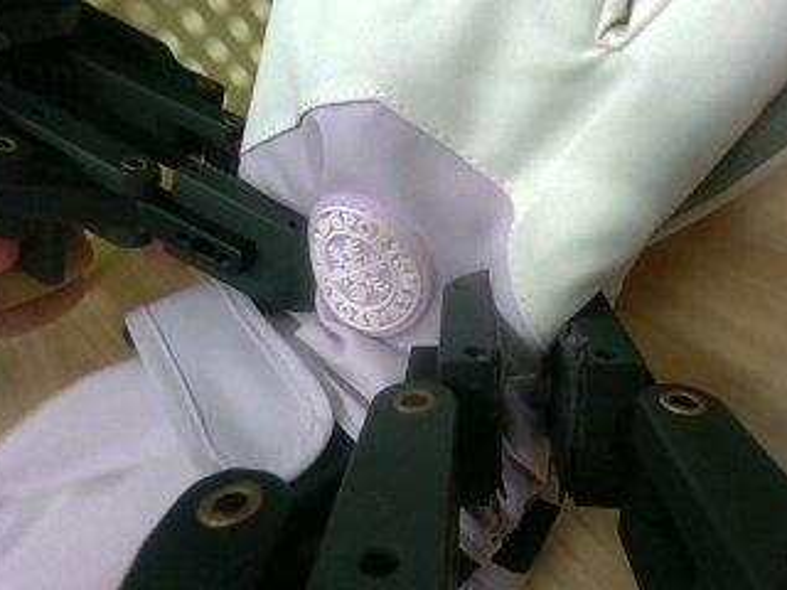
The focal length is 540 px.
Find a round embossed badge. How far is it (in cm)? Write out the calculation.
Pixel: (372, 264)
Opposite edges: (312, 211), (417, 316)
Apparent size = √((417 - 312)² + (316 - 211)²) = 148 px
Real size ≈ 2.6 cm
Depth = focal length · real size / apparent size = 540 · 2.6 / 148 = 9.5 cm
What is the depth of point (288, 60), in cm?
8.9
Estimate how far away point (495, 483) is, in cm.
8.0
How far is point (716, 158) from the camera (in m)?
0.077
